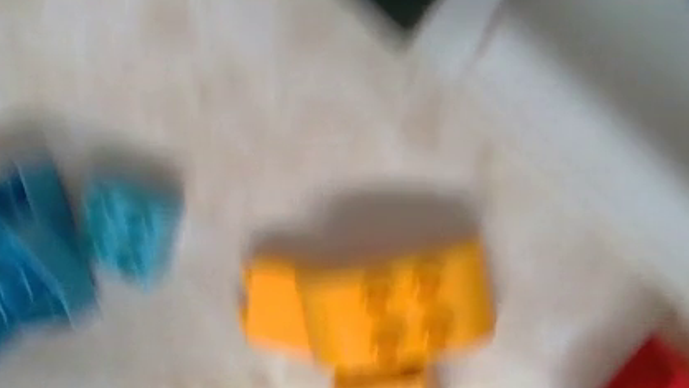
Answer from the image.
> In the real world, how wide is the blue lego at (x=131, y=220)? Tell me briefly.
To fit around the blue lego at (x=131, y=220), the fingers should spread 1.4 in.
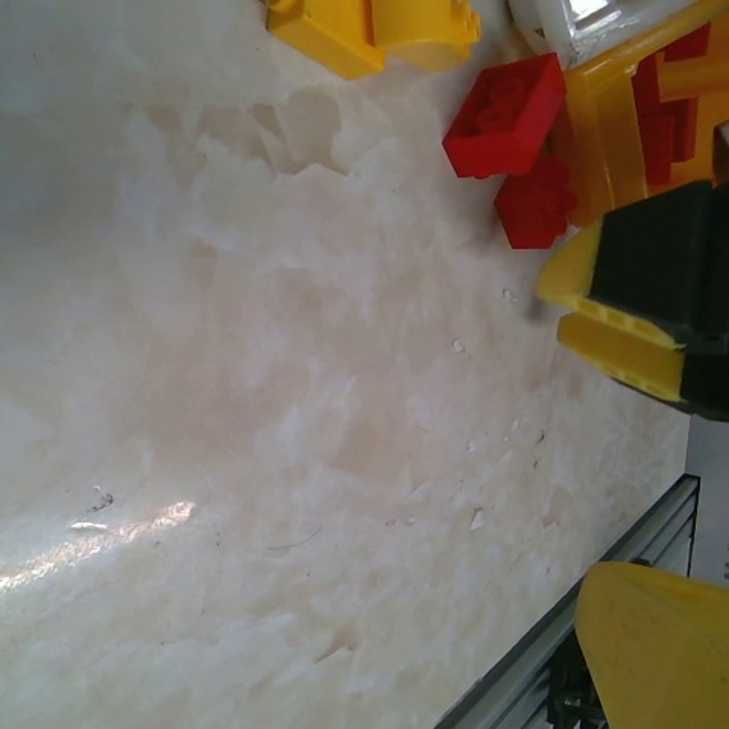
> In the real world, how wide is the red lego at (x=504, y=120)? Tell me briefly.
To fit around the red lego at (x=504, y=120), the fingers should spread 1.4 in.
